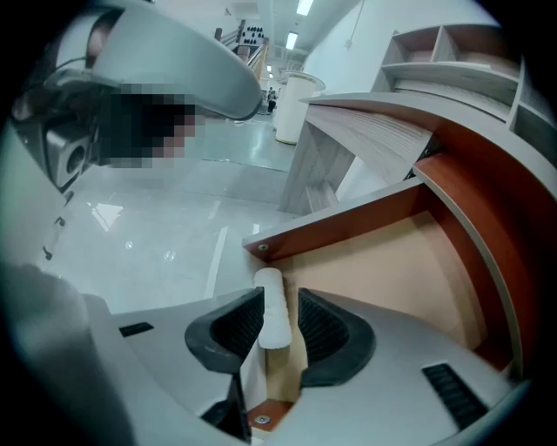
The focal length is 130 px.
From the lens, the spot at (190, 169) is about 29.4 inches away.
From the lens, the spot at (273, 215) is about 37.0 inches away.
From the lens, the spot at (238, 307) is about 2.7 inches away.
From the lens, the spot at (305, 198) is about 35.3 inches away.
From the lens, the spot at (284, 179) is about 34.4 inches away.
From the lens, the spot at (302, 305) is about 3.6 inches away.
